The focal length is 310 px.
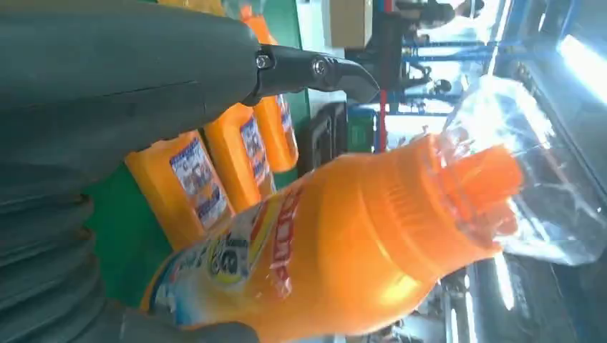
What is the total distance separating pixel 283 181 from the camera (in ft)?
2.242

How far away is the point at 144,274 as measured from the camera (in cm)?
33.5

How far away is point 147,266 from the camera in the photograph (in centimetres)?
33.7

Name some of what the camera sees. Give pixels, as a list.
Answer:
- bottle (336, 250)
